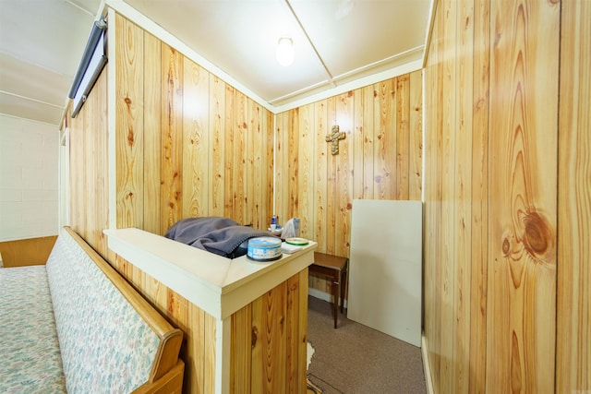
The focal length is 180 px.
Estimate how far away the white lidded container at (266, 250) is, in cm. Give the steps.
Opposite edges: (247, 249), (281, 249)
Physical size ≈ 12.3 cm
Size in pixels = 281 - 247 = 34 px
Distance = focal length * physical size / size in pixels = 180 * 12.3 / 34 = 65.1 cm
